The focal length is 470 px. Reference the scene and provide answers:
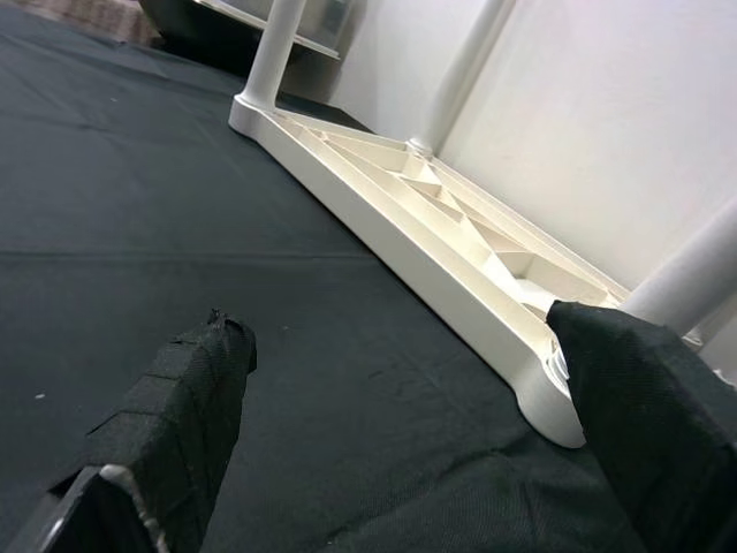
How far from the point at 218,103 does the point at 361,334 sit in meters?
0.48

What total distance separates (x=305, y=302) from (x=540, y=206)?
1.727 ft

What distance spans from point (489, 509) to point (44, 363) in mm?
224

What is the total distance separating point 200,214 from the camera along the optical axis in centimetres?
37.3

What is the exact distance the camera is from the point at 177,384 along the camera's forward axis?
70 mm

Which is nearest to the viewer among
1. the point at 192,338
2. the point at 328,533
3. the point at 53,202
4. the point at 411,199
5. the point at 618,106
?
the point at 192,338

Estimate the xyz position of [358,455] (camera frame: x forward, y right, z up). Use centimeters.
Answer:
(23.5, -0.9, -9.2)

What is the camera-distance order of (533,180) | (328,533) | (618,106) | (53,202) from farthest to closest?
(533,180), (618,106), (53,202), (328,533)

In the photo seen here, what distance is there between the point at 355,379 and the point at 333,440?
0.05 meters

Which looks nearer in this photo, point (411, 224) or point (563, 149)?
point (411, 224)

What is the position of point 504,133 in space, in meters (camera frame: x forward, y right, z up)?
(0.782, 0.215, 0.234)

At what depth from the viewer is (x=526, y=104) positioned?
2.481ft

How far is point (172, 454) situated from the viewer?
6.5 centimetres

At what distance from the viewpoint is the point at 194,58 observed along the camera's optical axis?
0.92 m

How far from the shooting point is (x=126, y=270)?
0.28m

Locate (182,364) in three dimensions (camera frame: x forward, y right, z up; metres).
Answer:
(0.075, -0.031, -0.015)

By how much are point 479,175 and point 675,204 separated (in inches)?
11.84

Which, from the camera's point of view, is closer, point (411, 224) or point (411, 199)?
point (411, 224)

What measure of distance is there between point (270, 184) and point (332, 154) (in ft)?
0.35

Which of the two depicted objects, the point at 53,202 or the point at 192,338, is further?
the point at 53,202

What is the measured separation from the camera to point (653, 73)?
63.9 centimetres

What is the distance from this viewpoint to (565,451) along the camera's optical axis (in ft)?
1.04

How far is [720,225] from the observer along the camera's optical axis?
0.863ft
